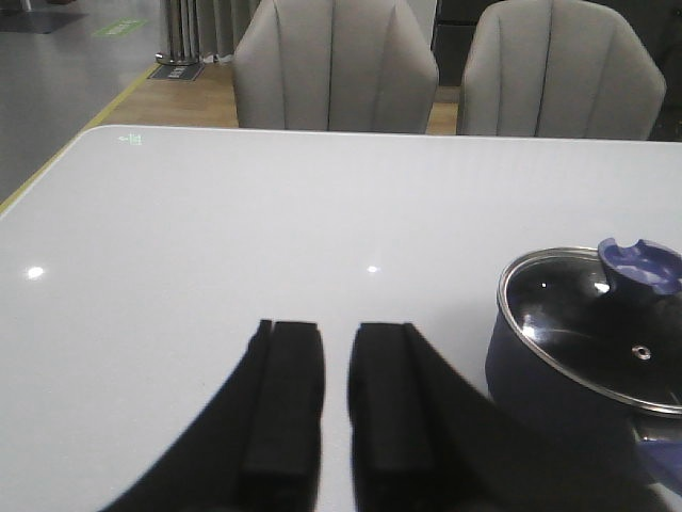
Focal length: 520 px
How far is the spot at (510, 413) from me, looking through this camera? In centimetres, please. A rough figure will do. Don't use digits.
Thirty-nine centimetres
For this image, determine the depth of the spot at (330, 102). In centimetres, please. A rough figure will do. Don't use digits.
One hundred thirty-four centimetres
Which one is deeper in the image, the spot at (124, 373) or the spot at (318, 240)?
The spot at (318, 240)
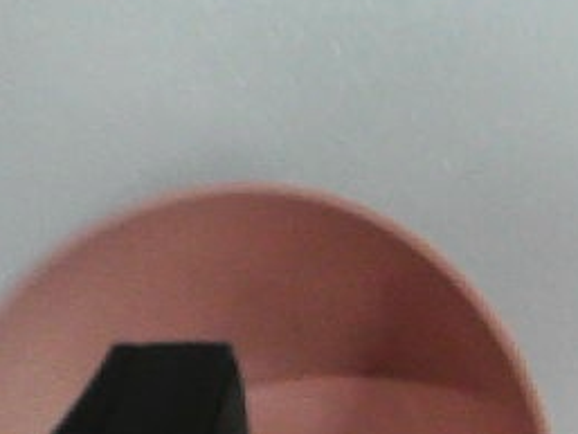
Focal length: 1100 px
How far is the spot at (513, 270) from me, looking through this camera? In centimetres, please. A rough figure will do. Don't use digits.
Twenty-nine centimetres
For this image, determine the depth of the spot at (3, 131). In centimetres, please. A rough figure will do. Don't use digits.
Thirty-two centimetres
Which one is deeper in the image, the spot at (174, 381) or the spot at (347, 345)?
The spot at (347, 345)
